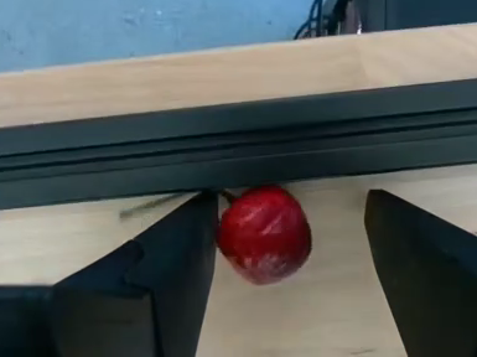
the red cherry grasp width:
23 mm
viewer distance to the red cherry:
94 mm
